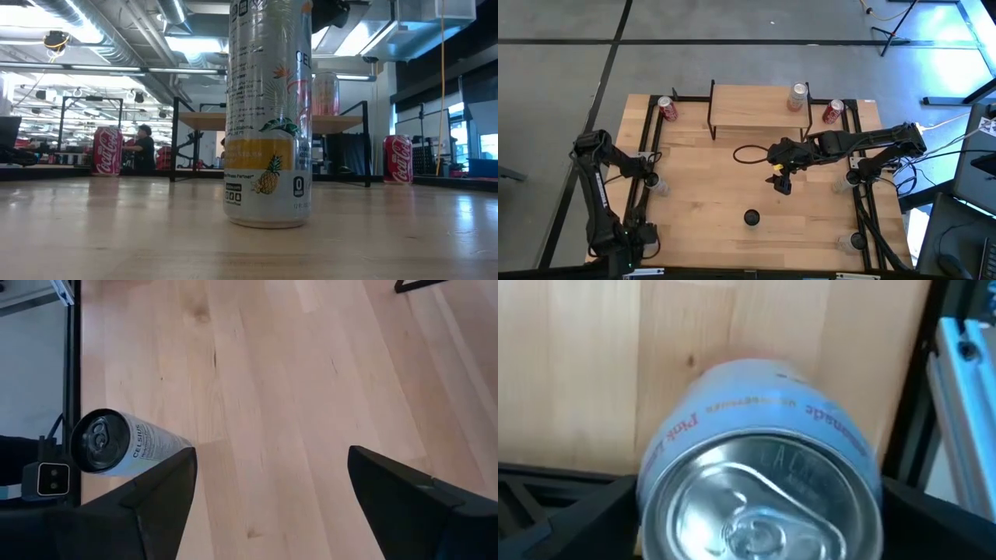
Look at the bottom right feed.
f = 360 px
Question: What depth would a depth sensor at the camera report for the pale can located at (760, 505) (centimetres)?
Answer: 8.4

Question: Is point (738, 346) less than 27cm from the camera?
Answer: Yes.

Question: What's the length of the vector from the pale can located at (760, 505) to point (594, 326) (centimetres)?
Answer: 14.3

Question: Report the depth value at point (797, 315). Answer in centimetres.
Answer: 18.6

Question: Could you estimate how far point (563, 282) is from the camera (centimetres)?
Answer: 17.3

Question: For this image, determine the depth of point (737, 404). Answer in centimetres.
Answer: 8.8

Question: Let me know the depth of point (747, 314). Answer in centimetres.
Answer: 18.4

